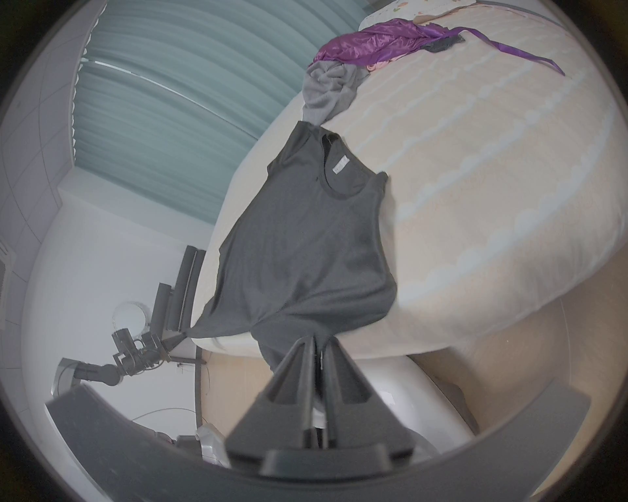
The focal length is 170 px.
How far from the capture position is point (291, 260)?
265mm

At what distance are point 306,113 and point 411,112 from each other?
0.988ft

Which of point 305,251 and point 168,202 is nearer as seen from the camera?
point 305,251

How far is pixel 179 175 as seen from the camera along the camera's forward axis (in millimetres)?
1648

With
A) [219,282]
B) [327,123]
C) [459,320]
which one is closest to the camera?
[459,320]

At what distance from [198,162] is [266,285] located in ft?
6.83

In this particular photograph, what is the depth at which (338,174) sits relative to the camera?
0.26 m

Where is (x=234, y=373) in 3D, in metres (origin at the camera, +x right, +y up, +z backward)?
(-0.692, -1.063, -1.195)

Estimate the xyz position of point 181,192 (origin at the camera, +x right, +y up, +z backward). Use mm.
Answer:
(-1792, 796, -1868)

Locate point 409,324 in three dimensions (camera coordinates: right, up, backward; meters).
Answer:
(0.084, -0.065, -0.130)

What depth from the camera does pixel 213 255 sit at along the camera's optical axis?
30.58 inches

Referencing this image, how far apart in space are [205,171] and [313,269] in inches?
85.86

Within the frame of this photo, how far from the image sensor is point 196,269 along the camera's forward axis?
2033mm

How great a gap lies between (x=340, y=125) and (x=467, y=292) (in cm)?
36.7

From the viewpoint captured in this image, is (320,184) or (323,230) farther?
(320,184)

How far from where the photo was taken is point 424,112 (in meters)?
0.17

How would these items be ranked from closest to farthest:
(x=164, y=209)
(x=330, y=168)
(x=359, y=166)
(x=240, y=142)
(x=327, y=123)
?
1. (x=359, y=166)
2. (x=330, y=168)
3. (x=327, y=123)
4. (x=240, y=142)
5. (x=164, y=209)

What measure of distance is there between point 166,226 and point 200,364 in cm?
196.1

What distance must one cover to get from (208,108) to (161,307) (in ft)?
7.39

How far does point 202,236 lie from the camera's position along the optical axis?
233.9 centimetres

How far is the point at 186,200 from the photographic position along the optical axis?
2.01 metres

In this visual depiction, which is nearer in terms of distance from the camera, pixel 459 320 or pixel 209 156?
pixel 459 320

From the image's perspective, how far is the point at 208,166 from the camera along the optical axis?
1648 mm
